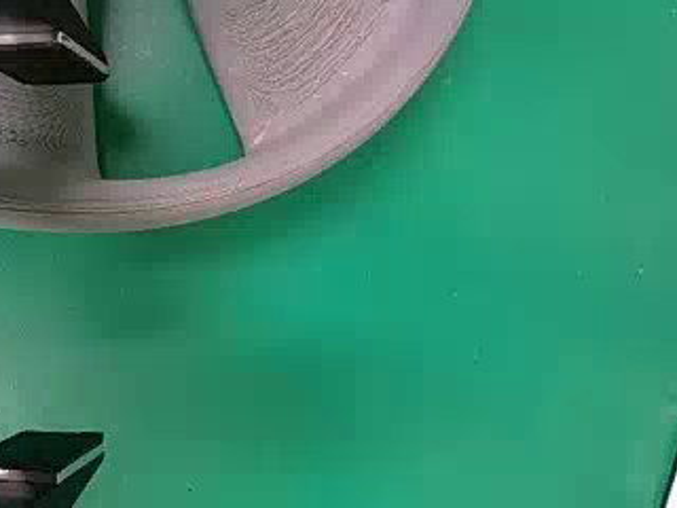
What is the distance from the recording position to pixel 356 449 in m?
0.25

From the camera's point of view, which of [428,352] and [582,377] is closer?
[428,352]

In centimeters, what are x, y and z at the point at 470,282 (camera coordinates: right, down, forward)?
(7.7, 1.7, 26.7)

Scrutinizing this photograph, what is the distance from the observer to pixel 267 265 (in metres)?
0.23

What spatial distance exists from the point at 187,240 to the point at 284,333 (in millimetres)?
66

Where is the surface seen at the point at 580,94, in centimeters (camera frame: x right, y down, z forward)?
(14.7, -9.7, 27.9)

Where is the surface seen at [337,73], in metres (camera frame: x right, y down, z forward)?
(-0.001, -0.072, 0.183)

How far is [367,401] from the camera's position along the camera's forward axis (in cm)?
25.2

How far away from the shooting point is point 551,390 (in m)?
0.30

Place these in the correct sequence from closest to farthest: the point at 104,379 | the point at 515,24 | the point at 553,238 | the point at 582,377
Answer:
the point at 104,379 → the point at 515,24 → the point at 553,238 → the point at 582,377

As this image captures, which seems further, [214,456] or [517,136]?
[517,136]

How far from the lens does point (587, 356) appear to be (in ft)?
1.00

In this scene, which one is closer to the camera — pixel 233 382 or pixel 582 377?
pixel 233 382

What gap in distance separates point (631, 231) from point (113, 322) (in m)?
0.32

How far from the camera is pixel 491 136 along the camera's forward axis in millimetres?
261

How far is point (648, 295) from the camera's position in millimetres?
317

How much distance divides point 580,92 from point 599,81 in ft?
0.05

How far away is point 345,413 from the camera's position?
9.77 inches

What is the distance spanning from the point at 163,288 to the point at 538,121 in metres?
0.23

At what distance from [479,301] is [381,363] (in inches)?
2.73

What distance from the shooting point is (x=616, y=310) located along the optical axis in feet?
1.01

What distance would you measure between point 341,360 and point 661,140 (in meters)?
0.26

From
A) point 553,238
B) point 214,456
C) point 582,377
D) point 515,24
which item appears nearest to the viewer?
point 214,456
